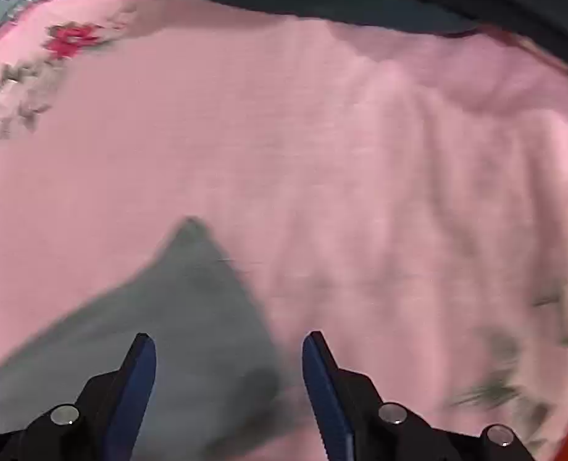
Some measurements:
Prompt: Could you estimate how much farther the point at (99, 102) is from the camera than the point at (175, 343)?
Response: approximately 10.6 cm

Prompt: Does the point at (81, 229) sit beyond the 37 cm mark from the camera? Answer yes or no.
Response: no

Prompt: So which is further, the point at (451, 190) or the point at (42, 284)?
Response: the point at (42, 284)

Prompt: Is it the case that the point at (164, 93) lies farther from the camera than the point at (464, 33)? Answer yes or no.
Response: yes

